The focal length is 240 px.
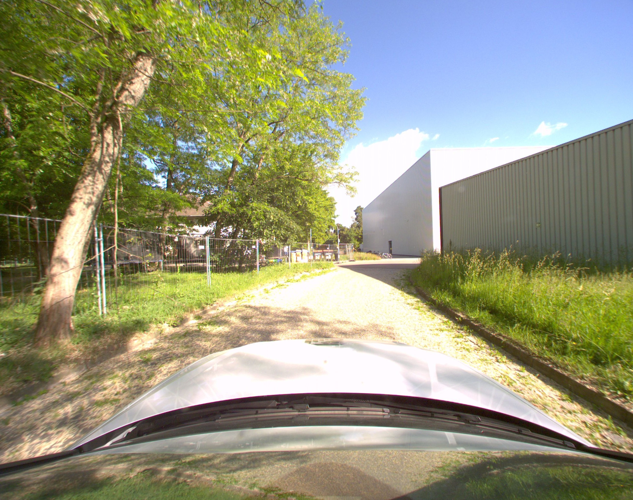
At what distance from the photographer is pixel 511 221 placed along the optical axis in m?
10.9

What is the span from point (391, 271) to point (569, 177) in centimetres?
886

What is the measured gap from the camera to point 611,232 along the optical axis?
7219mm

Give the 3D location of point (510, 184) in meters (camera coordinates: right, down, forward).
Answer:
(8.74, -2.90, 10.92)

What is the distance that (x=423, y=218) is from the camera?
3461 cm

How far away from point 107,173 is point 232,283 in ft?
19.5

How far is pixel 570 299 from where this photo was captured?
12.8ft

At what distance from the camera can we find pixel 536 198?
962 cm

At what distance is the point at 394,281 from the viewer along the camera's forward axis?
35.4ft

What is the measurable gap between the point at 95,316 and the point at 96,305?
203 millimetres

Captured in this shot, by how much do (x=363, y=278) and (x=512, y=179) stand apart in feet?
26.6

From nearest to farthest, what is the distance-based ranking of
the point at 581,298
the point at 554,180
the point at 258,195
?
the point at 581,298
the point at 554,180
the point at 258,195

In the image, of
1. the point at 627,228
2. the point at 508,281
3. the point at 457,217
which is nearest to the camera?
the point at 508,281

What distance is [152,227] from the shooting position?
912 centimetres

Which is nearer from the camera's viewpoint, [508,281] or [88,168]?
[88,168]

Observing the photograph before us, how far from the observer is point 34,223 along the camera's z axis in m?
8.32

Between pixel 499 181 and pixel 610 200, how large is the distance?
15.3 ft

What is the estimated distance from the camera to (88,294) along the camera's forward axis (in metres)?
8.11

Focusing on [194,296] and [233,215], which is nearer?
[194,296]

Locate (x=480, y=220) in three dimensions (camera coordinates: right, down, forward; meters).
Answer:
(8.76, -1.55, 13.01)

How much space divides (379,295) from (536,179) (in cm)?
832

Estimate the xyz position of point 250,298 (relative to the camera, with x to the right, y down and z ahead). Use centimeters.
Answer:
(-219, 152, 733)

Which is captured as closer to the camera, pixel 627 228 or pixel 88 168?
pixel 88 168
